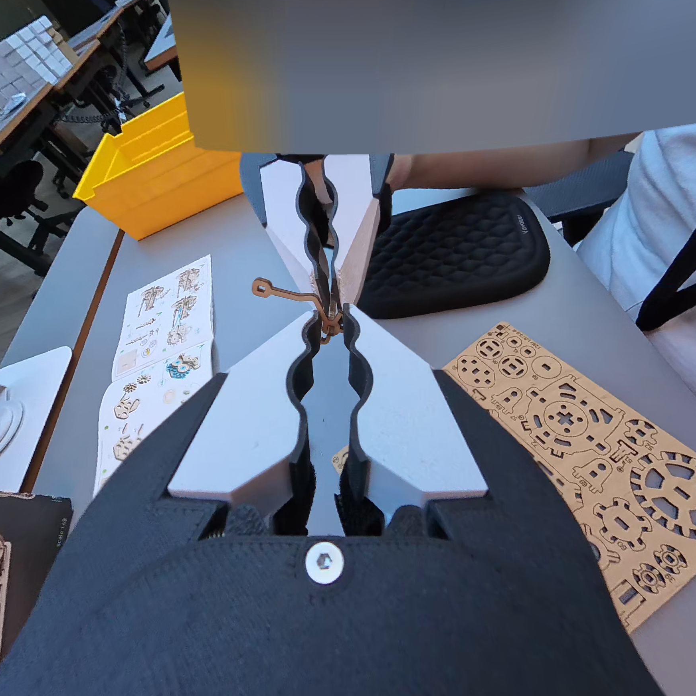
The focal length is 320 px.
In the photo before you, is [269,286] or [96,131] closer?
[269,286]

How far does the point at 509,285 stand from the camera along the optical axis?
0.27 m

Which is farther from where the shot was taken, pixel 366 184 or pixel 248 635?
pixel 366 184

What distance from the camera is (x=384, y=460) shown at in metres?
0.07

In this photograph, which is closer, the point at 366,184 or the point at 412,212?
the point at 366,184

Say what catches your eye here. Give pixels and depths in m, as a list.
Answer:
- thin wooden lever [283,293]: 0.139 m
- grey table [469,337]: 0.273 m
- plywood parts sheet [573,433]: 0.218 m

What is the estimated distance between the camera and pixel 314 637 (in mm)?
44

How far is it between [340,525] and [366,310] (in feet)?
0.59

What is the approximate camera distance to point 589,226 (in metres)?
0.48

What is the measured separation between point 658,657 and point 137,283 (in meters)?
0.61

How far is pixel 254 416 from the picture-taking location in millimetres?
81

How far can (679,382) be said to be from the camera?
216 mm

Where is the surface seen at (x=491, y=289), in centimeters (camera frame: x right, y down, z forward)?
(11.9, -5.0, 27.1)

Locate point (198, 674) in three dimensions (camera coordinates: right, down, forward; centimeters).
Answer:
(-1.9, 4.1, 4.1)

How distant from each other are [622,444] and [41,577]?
0.45 meters

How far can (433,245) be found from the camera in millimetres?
309

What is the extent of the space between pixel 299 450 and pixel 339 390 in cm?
21.2

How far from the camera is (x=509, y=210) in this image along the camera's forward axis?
30.1 cm
